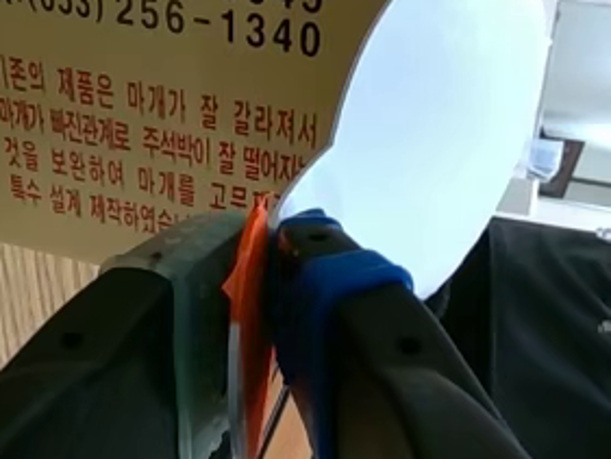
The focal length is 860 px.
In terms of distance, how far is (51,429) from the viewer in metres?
0.07

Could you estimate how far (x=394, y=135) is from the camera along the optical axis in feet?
0.48

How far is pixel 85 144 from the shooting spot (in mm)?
176

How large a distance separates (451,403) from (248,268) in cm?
3.7

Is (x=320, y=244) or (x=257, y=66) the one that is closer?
(x=320, y=244)

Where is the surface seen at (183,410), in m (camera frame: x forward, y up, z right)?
(0.100, -0.021, -0.014)

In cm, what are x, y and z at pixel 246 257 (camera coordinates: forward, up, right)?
(10.7, -0.4, -0.7)

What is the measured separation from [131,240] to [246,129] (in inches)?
1.67

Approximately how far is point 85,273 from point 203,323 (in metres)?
0.18

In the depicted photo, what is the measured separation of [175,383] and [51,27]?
92 mm

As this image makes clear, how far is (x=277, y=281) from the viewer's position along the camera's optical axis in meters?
0.11

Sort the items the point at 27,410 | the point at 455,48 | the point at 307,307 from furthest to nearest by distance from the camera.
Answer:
the point at 455,48 > the point at 307,307 > the point at 27,410

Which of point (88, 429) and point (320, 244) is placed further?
point (320, 244)

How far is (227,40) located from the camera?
0.15m

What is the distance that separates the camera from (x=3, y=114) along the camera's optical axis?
7.04 inches

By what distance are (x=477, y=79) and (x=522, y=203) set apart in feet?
7.86

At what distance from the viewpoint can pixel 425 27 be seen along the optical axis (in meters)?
0.14

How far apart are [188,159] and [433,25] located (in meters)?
0.06

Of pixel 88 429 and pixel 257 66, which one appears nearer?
pixel 88 429

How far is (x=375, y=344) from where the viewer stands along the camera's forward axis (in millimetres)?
87

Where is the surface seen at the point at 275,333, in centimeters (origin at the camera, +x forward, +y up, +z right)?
(11.4, -1.4, -0.4)

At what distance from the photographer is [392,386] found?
0.260 feet

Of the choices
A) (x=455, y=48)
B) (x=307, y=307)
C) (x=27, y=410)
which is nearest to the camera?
(x=27, y=410)
